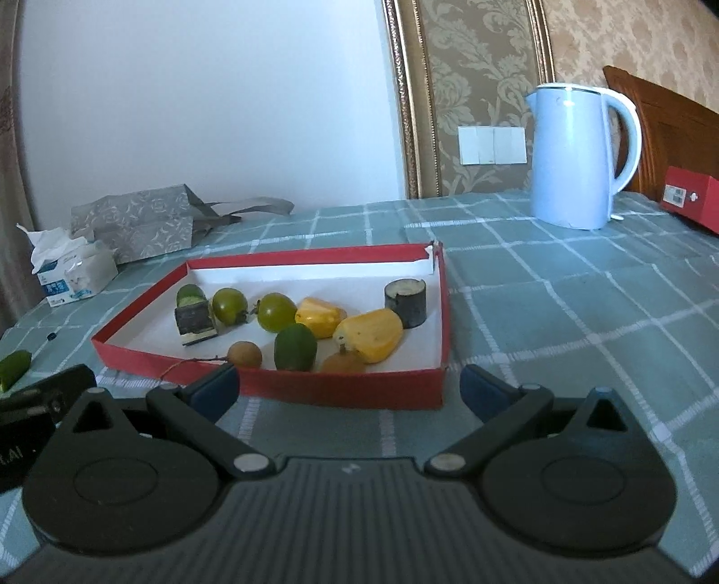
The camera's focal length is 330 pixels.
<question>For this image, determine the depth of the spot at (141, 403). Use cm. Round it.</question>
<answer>It's roughly 8 cm from the lens.</answer>
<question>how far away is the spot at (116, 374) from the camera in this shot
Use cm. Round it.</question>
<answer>Maybe 25 cm.</answer>
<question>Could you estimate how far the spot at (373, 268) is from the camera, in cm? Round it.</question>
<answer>36 cm or so.</answer>
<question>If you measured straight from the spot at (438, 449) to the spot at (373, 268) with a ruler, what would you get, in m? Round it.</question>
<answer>Around 0.22 m, point to point.</answer>
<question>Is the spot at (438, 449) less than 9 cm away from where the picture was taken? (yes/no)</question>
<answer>no</answer>
